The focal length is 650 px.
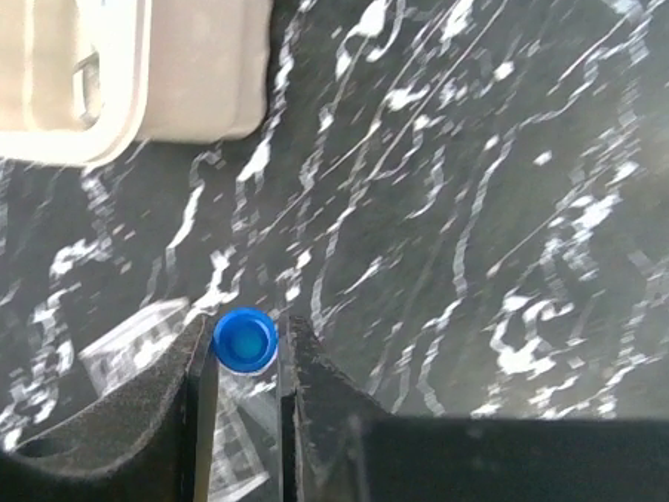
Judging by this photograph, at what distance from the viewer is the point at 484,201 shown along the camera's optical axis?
1.122ft

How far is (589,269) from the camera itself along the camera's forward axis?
32.2cm

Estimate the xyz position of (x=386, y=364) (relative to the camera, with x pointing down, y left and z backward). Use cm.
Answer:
(6.5, -2.9, -37.2)

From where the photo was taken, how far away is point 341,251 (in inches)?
14.93

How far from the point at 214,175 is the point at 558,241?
213 mm

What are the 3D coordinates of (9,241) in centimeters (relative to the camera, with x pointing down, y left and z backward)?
(-0.8, 27.1, -51.4)

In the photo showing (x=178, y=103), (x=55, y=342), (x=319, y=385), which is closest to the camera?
(x=319, y=385)

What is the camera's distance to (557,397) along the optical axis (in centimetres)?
33.2

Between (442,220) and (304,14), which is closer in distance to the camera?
(442,220)

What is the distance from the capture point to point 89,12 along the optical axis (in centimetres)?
44.2

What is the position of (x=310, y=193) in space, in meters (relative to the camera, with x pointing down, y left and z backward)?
(-0.034, 0.015, -0.386)

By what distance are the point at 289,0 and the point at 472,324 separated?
0.710 ft

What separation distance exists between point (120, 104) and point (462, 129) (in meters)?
0.176

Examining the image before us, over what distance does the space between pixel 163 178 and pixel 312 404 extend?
373 millimetres

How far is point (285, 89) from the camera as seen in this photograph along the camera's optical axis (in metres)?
0.389

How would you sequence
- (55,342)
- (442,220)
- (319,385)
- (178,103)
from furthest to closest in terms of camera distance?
1. (55,342)
2. (442,220)
3. (178,103)
4. (319,385)

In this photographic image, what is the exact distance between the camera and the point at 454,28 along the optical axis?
34.3 cm

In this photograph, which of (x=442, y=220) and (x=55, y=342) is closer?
(x=442, y=220)

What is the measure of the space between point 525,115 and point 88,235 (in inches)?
12.60

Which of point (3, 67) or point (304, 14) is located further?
point (3, 67)

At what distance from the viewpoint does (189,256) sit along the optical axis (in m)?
0.430

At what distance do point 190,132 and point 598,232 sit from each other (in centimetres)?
21.0

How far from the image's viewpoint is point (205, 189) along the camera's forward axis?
0.420m
